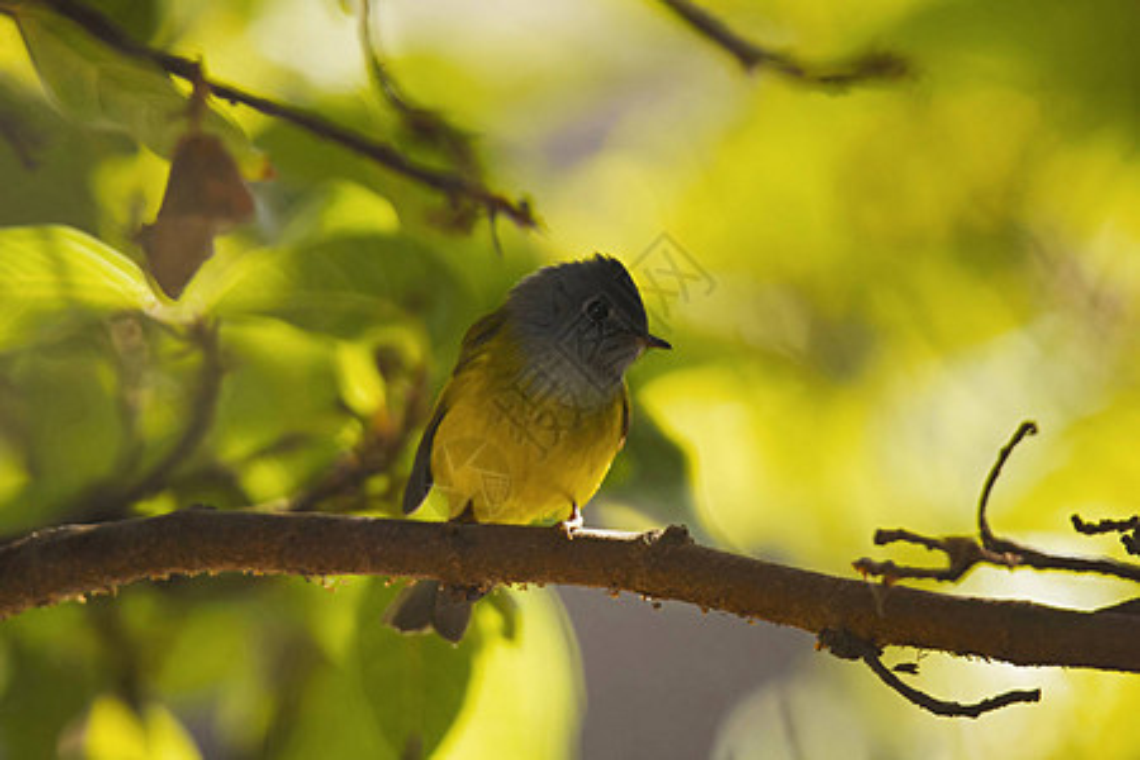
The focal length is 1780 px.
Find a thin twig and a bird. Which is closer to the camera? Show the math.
Thin twig: at (903, 687), depth ≈ 39.3 cm
Bird: at (528, 416), depth ≈ 51.0 cm
Compare the depths: 39.3 < 51.0
Closer to the camera: thin twig
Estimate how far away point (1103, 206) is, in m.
0.542
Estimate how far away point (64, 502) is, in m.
0.488
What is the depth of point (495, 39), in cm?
51.4
